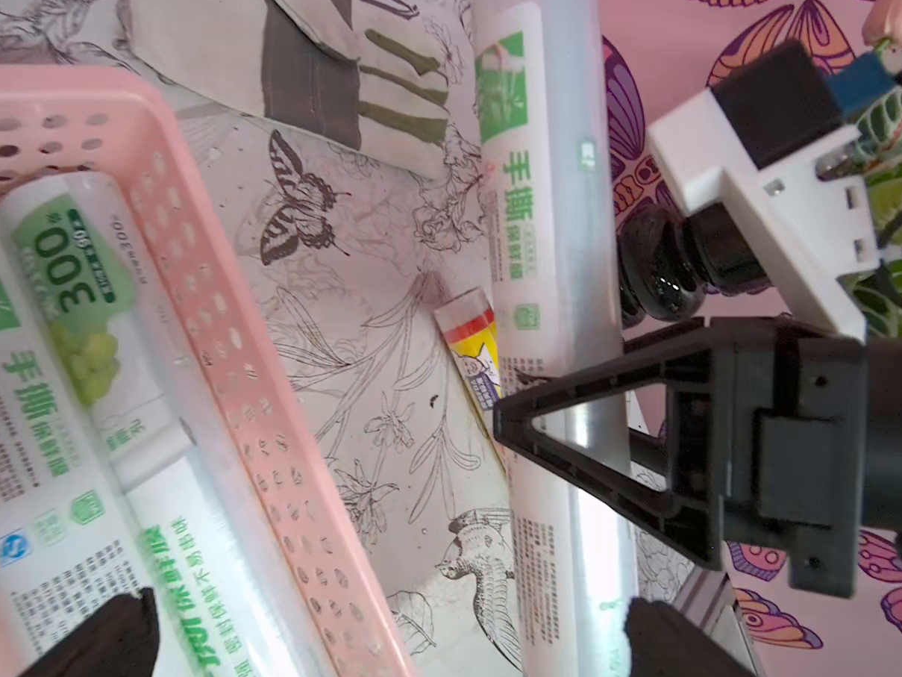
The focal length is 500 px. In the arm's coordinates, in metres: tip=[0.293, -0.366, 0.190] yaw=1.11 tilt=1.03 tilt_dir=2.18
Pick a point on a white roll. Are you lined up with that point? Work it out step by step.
White roll: at (538, 30)
Going straight down, the gripper lands at: (170, 590)
Error right in the image ≈ 0.052 m
Error up in the image ≈ 0.174 m
Image right, in the arm's axes = (cos(yaw), sin(yaw)) = (cos(1.11), sin(1.11)) = (0.445, 0.896)
Image up, in the arm's axes = (-sin(yaw), cos(yaw)) = (-0.896, 0.445)
Move = error right × image right + error up × image up = 0.052 × (0.445, 0.896) + 0.174 × (-0.896, 0.445) = (-0.133, 0.124) m
New position = tip + move = (0.293, -0.366) + (-0.133, 0.124) = (0.160, -0.242) m
Distance to move = √((-0.133)² + 0.124²) = 0.182 m
Lined up (within 0.02 m)? 0.182 ≥ 0.02, so no
